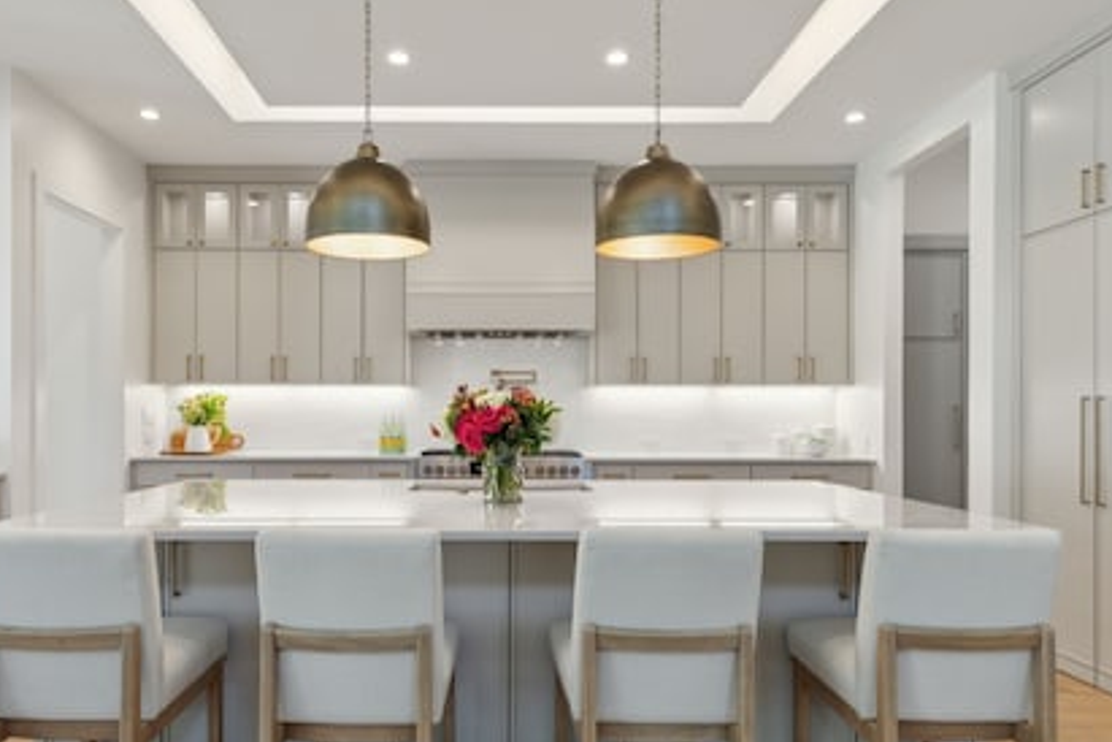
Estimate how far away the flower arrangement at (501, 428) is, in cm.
262.1
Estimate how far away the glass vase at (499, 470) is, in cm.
261.1
